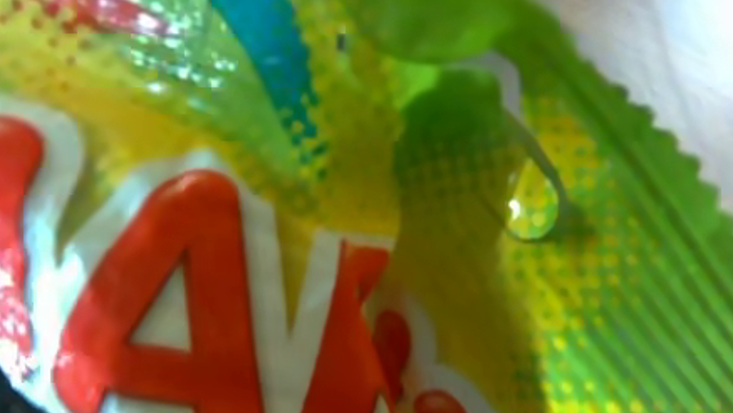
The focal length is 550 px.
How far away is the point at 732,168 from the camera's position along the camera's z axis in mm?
195

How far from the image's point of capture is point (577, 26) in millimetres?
251

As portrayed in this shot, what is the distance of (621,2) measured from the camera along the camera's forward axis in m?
0.23

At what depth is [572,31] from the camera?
9.97 inches

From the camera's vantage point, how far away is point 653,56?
0.22m

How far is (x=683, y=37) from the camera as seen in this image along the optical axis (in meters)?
0.21
